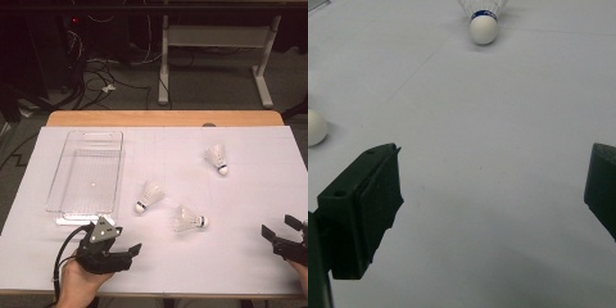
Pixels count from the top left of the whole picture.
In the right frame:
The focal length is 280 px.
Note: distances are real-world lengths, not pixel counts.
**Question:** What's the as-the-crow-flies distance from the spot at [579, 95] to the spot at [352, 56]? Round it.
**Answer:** ~22 cm

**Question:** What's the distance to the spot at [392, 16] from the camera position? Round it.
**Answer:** ~34 cm

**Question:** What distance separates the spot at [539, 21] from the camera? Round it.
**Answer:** ~28 cm

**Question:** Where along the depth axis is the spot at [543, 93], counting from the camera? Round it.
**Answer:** ~20 cm

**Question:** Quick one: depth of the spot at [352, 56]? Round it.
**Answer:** ~29 cm

